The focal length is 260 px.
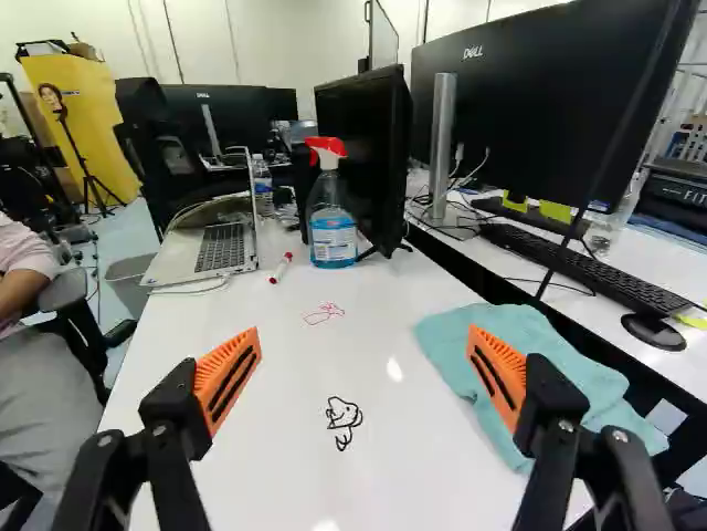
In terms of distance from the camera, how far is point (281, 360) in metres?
0.383

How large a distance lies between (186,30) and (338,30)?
2141 mm

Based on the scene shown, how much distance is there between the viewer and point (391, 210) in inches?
20.56

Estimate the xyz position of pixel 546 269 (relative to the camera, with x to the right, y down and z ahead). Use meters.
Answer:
(0.417, -0.015, 0.601)

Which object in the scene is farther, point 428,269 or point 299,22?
point 299,22

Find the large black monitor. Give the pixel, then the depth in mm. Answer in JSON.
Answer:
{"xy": [540, 105], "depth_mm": 554}

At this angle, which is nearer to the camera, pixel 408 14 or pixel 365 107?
pixel 365 107

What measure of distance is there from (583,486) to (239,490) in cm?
33.5

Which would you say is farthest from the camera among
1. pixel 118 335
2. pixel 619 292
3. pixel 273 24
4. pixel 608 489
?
pixel 273 24

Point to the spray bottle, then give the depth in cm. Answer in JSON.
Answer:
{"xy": [329, 197], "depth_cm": 53.8}

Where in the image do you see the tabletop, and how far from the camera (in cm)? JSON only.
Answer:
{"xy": [265, 433], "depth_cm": 29.3}

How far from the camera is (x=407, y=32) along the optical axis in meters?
3.907

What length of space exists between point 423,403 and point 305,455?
14.8cm

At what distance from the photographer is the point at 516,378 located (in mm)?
125

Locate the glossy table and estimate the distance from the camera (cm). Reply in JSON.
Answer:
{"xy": [289, 441], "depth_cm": 28.6}

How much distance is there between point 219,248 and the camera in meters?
0.639

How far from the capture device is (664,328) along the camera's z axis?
432mm

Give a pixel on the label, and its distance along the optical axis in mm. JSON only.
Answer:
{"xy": [331, 240], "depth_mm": 571}

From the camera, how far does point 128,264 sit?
1.337 metres

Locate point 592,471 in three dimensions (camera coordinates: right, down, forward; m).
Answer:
(0.093, 0.080, 0.105)

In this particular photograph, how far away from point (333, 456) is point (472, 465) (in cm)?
14.4

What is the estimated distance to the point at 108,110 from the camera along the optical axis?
311.7 centimetres

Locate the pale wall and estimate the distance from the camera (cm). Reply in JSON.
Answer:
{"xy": [199, 51], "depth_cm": 360.1}
